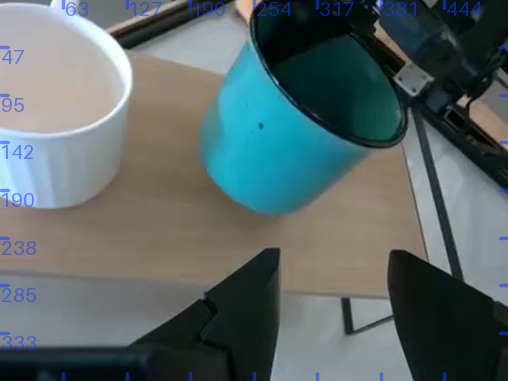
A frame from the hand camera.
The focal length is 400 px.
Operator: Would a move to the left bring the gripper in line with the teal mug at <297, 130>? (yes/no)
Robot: Yes.
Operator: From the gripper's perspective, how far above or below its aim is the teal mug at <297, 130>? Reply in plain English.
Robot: You need 0.018 meters up.
